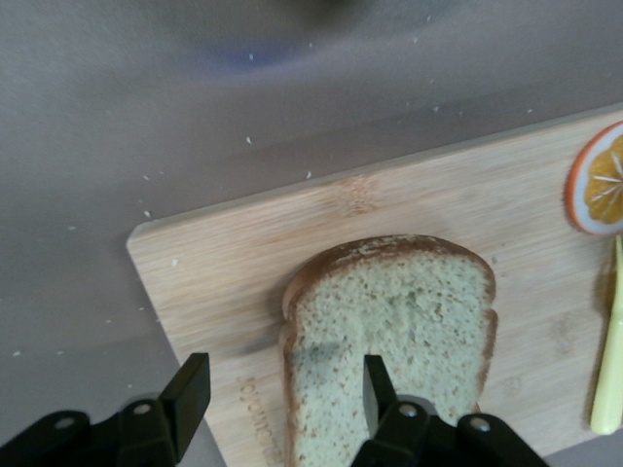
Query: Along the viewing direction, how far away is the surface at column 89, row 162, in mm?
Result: 152 millimeters
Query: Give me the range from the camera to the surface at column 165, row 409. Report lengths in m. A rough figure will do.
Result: 0.12 meters
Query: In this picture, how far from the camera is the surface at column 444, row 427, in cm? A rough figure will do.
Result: 11 centimeters
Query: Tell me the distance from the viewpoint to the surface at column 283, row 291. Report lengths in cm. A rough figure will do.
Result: 18 centimeters
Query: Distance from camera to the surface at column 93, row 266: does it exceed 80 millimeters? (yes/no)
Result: Yes
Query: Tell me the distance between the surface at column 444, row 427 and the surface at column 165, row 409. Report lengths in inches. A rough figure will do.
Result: 3 inches
